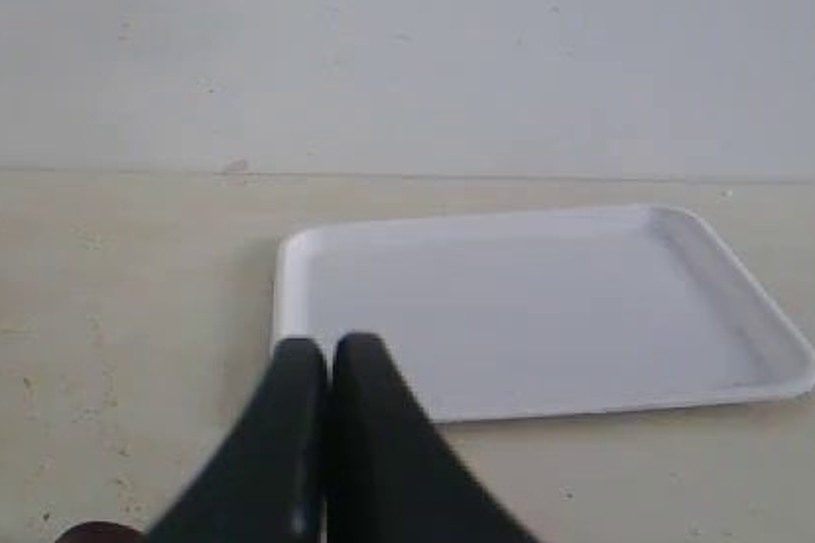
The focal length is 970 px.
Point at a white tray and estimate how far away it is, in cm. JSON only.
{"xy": [550, 313], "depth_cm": 53.3}
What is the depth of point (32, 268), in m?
0.620
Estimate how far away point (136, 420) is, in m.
0.473
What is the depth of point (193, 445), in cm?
45.4
